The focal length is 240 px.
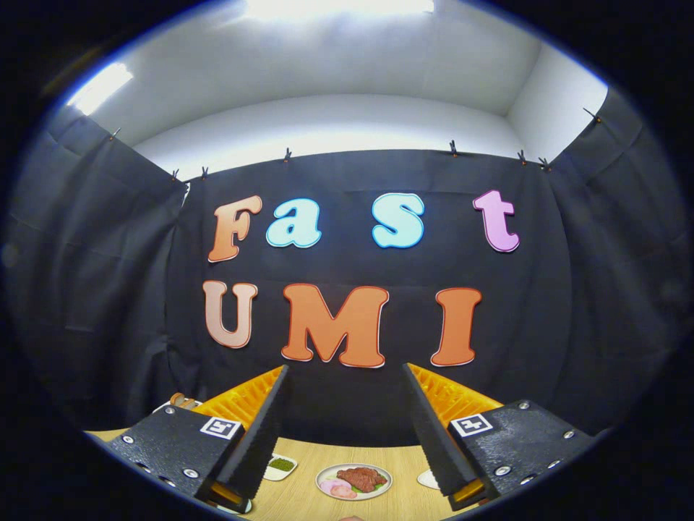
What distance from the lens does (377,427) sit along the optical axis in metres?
0.636

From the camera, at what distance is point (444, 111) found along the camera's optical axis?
1.329 m

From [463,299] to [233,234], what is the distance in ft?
3.071

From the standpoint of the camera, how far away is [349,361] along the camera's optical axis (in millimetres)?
715

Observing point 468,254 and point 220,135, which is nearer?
point 468,254

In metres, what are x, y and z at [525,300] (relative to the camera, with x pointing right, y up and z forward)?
(0.645, -0.157, 0.664)

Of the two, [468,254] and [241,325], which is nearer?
[468,254]

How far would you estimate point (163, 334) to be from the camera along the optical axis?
2.774ft

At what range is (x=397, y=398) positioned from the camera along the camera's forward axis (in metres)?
0.657

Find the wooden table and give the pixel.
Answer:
(301, 499)

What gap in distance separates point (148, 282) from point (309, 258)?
0.840 metres

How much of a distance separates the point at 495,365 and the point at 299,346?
2.289 feet

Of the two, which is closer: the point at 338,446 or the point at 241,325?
the point at 338,446

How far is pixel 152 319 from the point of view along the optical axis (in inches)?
32.21

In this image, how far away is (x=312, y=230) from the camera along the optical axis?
0.853 m

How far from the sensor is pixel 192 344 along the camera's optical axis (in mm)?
860

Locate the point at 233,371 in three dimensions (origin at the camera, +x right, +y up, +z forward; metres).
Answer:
(-0.473, -0.521, 0.797)

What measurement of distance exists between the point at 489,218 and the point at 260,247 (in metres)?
0.881
